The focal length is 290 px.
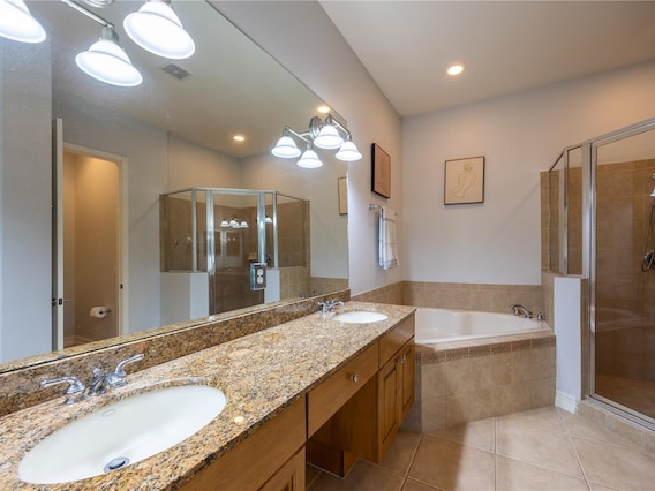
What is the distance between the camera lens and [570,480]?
4.65 ft

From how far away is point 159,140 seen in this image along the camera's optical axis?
3.45 ft

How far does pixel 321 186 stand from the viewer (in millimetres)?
1900

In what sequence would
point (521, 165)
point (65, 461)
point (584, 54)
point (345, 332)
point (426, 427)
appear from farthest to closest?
point (521, 165) > point (584, 54) > point (426, 427) > point (345, 332) > point (65, 461)

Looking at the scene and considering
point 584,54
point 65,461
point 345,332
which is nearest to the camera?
point 65,461

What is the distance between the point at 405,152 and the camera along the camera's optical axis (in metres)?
3.25

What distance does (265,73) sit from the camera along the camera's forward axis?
1.45 meters

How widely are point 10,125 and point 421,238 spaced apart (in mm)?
3058

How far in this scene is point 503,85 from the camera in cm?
263

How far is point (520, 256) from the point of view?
273 centimetres

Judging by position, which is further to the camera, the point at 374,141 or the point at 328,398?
the point at 374,141

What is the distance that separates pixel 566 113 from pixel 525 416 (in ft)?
8.59

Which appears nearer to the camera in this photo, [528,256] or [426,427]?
[426,427]

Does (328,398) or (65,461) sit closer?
(65,461)

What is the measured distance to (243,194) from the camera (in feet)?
4.57

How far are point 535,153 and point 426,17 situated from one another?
1.69m

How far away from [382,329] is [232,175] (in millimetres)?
1012

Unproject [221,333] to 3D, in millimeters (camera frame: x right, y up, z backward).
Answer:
(-431, -363, -1191)

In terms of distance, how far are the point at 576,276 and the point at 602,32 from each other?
1.76 meters

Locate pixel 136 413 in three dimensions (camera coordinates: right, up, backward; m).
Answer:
(-0.50, -0.44, -0.76)

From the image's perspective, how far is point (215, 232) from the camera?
1.29 meters

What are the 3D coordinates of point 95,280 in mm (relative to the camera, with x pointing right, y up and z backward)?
(-704, -107, -894)

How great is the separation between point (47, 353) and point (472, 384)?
86.9 inches
